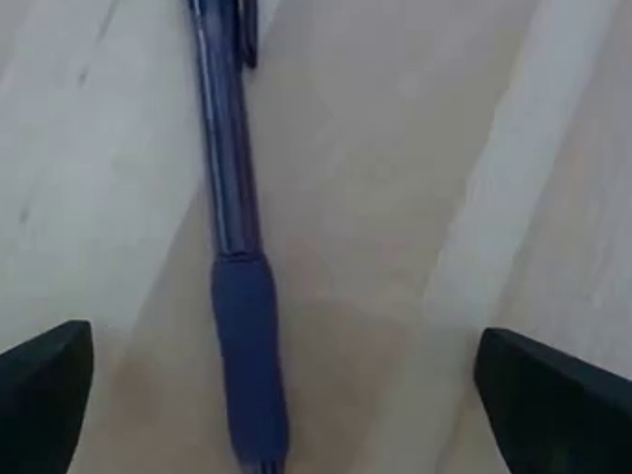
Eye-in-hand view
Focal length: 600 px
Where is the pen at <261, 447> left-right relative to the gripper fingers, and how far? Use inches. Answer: Left 0.2 inches.
